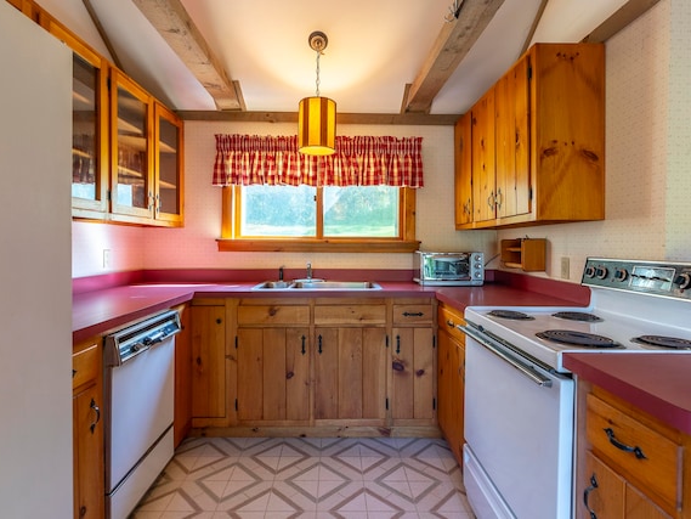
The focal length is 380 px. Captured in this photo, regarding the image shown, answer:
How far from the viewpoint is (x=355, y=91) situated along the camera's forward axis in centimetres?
278

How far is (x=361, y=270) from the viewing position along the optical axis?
297 cm

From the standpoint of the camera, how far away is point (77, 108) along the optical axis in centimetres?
167

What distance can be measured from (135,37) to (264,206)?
1349 millimetres

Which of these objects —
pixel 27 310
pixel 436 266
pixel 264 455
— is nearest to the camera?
pixel 27 310

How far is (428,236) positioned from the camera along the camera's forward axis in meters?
2.99

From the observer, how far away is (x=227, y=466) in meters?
2.09

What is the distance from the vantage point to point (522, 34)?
2.41m

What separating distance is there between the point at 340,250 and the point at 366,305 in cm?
72

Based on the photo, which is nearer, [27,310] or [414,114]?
[27,310]

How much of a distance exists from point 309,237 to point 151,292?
1200 mm

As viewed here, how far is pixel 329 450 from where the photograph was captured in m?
2.25

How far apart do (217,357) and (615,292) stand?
6.98 ft

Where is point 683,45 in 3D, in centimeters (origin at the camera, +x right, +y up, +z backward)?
(127, 81, -144)

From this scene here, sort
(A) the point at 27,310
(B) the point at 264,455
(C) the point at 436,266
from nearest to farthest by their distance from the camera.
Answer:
(A) the point at 27,310 → (B) the point at 264,455 → (C) the point at 436,266

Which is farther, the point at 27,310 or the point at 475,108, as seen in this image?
the point at 475,108

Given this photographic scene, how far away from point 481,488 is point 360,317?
3.57ft

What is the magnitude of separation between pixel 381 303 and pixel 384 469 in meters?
0.93

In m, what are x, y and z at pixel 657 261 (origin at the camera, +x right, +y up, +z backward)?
(1.14, -0.01, -1.39)

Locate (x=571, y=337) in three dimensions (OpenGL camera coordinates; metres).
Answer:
(0.73, -0.25, -1.23)

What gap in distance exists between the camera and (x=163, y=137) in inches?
103

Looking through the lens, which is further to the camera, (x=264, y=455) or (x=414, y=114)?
(x=414, y=114)

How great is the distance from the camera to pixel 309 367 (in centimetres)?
236
